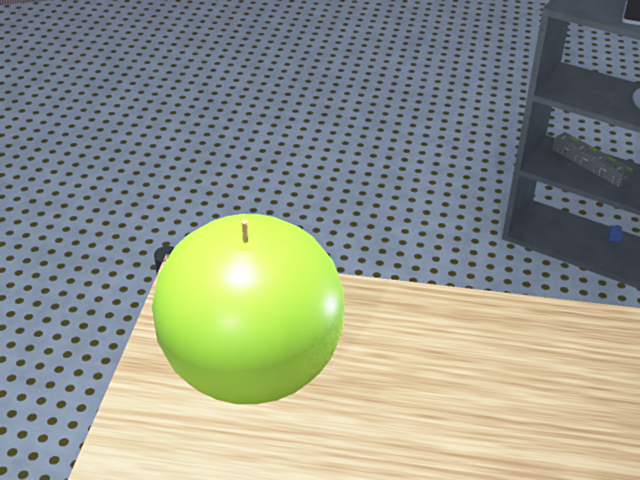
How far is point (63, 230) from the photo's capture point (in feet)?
8.183

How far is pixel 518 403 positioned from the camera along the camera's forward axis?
15.80 inches

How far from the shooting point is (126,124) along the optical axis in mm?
2888

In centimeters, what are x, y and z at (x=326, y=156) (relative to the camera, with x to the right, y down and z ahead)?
(1.9, -25.0, 276.6)

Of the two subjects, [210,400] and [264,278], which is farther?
[210,400]

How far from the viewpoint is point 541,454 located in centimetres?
38.1

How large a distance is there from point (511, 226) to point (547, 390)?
82.60 inches

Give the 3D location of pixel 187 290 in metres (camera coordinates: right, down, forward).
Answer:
(-0.052, 0.020, 0.360)

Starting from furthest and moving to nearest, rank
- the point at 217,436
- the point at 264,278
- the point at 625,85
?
the point at 625,85 > the point at 217,436 > the point at 264,278

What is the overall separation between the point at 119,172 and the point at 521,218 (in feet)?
3.794

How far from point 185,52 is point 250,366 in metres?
2.998

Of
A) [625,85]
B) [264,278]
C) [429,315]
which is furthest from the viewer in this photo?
[625,85]

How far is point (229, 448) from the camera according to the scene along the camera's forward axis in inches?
15.04

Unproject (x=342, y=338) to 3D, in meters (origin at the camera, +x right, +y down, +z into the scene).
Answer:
(0.010, 0.046, 0.430)

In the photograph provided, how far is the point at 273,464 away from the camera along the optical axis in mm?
376

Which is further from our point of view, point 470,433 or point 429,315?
point 429,315

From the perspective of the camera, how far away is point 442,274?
2.374m

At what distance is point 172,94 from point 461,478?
2767 millimetres

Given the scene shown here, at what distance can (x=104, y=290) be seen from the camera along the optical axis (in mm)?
2318

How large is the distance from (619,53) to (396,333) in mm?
3084

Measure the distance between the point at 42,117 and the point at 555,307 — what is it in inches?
105.94

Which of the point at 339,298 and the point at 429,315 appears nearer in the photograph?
the point at 339,298

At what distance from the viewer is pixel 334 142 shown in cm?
282.3
